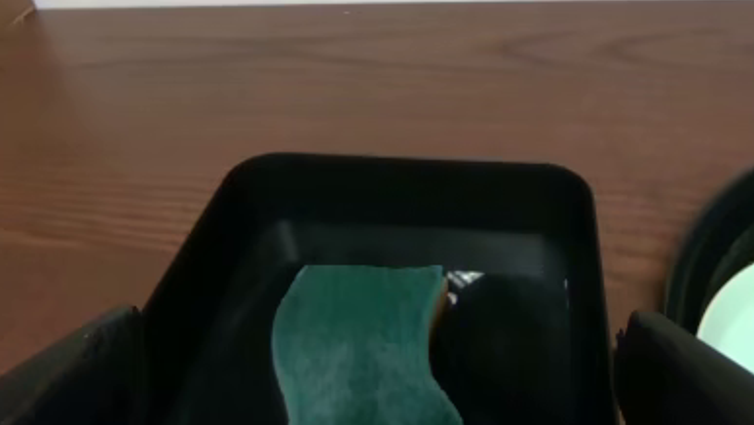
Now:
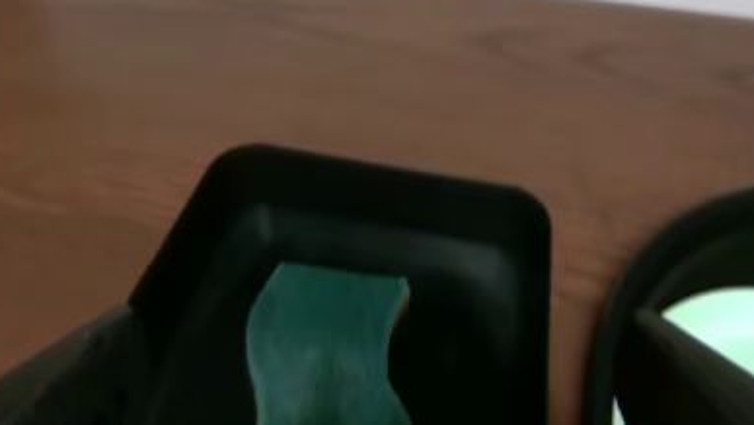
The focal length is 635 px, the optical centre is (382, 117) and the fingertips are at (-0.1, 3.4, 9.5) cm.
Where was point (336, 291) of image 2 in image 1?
[365, 285]
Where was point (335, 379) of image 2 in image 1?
[370, 375]
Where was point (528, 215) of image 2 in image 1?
[567, 194]
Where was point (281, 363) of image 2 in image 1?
[310, 364]
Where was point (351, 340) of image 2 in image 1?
[386, 333]
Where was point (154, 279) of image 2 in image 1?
[168, 289]
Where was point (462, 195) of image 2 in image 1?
[494, 181]
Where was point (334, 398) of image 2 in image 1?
[370, 395]
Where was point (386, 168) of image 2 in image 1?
[409, 161]
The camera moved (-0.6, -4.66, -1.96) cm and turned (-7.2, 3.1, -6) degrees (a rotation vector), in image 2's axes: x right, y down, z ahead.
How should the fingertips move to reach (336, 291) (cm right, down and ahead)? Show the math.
In image 1: (365, 285)
Lens distortion: small
With the camera's turn undone = (365, 285) rotated by (7.2, -3.1, 6) degrees = (318, 198)
Disparity in y = 198 − 291 = -93 px
Pixels from centre = 198 − 117 = 81 px
Depth = (focal length × move down − pixels from centre × move ahead) ÷ disparity = (635 × (-4.66) − 81 × (-1.96)) ÷ (-93) = (-2959.1 − (-158.76)) ÷ (-93) = -2800.34 ÷ (-93) = 30.1 cm
Right of the camera = (x − centre x) × depth ÷ focal length = (336 − 382) × 30.1 ÷ 635 = -2.2 cm
Down from the camera = (y − centre y) × depth ÷ focal length = (291 − 117) × 30.1 ÷ 635 = 8.2 cm
From the fingertips = (right, down, depth) − fingertips = (-2.2, 8.2, 30.1) − (-0.1, 3.4, 9.5) = (-2.1, 4.8, 20.6) cm
If I closed now, would that point be between the fingertips? no
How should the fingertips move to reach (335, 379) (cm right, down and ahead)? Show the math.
In image 1: (370, 375)
Lens distortion: small
With the camera's turn undone = (370, 375) rotated by (7.2, -3.1, 6) degrees = (315, 283)
Disparity in y = 283 − 379 = -96 px
Pixels from centre = 283 − 117 = 166 px
Depth = (focal length × move down − pixels from centre × move ahead) ÷ disparity = (635 × (-4.66) − 166 × (-1.96)) ÷ (-96) = (-2959.1 − (-325.36)) ÷ (-96) = -2633.74 ÷ (-96) = 27.4 cm
Right of the camera = (x − centre x) × depth ÷ focal length = (335 − 382) × 27.4 ÷ 635 = -2.0 cm
Down from the camera = (y − centre y) × depth ÷ focal length = (379 − 117) × 27.4 ÷ 635 = 11.3 cm
From the fingertips = (right, down, depth) − fingertips = (-2.0, 11.3, 27.4) − (-0.1, 3.4, 9.5) = (-1.9, 7.9, 17.9) cm
If I closed now, would that point be between the fingertips? no
